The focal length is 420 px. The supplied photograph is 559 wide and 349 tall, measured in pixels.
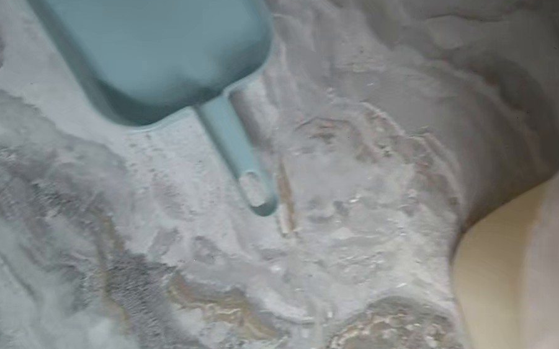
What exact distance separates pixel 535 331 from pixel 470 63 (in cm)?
22.0

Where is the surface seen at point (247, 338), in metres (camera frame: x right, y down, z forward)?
(-0.020, 0.106, 0.285)

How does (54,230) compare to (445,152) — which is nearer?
(54,230)

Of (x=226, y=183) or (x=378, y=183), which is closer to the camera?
(x=226, y=183)

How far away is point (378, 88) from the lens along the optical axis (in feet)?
1.040

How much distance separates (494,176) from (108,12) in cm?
30.5

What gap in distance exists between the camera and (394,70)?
1.052ft

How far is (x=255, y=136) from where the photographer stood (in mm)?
296

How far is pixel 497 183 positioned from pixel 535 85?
90 mm

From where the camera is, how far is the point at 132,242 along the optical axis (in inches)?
10.84

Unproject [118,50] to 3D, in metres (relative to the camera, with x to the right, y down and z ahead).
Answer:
(-0.097, -0.070, 0.281)

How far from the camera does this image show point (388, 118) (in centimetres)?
31.7

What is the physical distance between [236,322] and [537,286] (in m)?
0.189

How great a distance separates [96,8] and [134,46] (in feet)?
0.094

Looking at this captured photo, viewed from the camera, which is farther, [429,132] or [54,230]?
[429,132]

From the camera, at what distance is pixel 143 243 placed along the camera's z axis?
0.907ft

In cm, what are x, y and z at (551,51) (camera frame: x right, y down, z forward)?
(24.4, -10.2, 35.4)

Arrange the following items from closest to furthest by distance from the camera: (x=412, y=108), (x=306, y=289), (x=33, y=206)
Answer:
(x=33, y=206), (x=306, y=289), (x=412, y=108)

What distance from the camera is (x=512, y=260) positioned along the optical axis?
25.0 cm

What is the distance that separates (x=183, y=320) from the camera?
278 mm

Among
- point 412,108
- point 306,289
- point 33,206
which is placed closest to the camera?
point 33,206

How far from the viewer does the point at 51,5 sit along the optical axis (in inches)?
10.83
